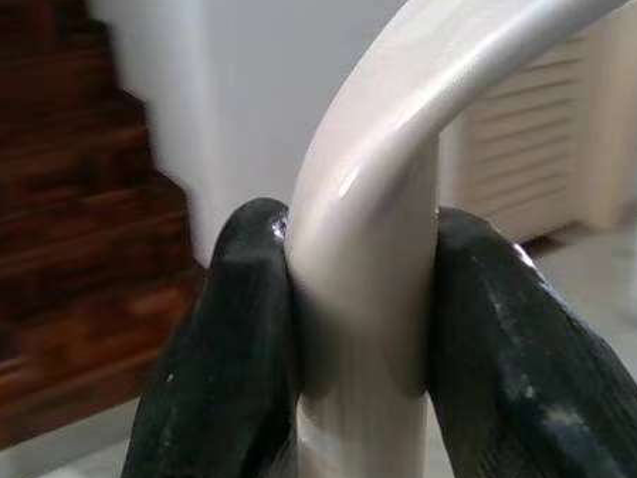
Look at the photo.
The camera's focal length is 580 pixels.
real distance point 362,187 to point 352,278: 1.2 cm
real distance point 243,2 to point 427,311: 95.5 cm
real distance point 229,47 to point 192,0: 9.1 cm
